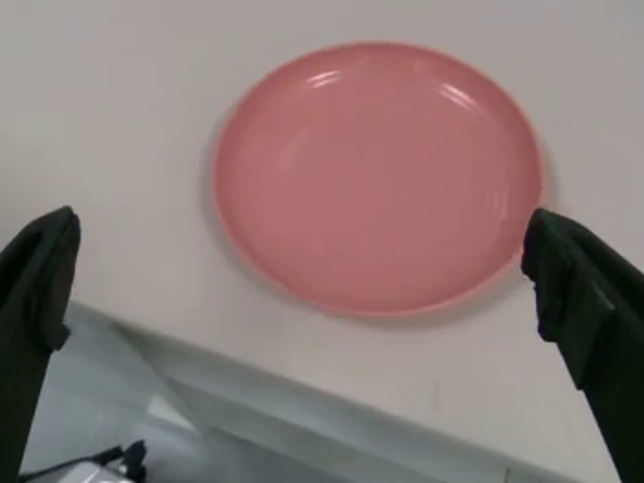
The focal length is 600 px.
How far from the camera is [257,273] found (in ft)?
1.015

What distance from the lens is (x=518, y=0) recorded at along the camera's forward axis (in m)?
0.392

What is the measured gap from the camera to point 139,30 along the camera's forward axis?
393 millimetres

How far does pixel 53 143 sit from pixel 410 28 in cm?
23.4

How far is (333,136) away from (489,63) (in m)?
0.107

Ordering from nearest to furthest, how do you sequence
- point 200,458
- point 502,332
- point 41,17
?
point 502,332 → point 41,17 → point 200,458

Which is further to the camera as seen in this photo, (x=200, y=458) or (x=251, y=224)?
(x=200, y=458)

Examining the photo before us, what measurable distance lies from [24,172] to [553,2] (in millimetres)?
344

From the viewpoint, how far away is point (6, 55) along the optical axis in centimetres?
38.7

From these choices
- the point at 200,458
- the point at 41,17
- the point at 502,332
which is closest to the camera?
the point at 502,332

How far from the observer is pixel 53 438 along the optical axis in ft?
3.333

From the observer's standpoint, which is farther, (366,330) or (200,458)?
(200,458)

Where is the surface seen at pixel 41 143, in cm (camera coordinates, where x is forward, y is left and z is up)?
(35.3, 17.3, 6.0)

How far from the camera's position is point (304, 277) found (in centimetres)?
30.6

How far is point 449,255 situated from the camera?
308mm

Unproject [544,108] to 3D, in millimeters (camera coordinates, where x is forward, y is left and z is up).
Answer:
(352, -125, 75)

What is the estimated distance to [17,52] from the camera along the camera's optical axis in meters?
0.389

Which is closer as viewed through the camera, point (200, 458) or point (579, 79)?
point (579, 79)

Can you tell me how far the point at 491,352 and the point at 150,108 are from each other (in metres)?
0.239

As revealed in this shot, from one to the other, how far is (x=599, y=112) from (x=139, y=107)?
0.268 meters

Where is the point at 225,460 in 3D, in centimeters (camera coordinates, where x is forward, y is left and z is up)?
(98.8, 16.2, -36.6)

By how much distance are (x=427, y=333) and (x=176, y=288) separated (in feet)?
0.420

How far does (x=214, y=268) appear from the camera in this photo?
12.26 inches
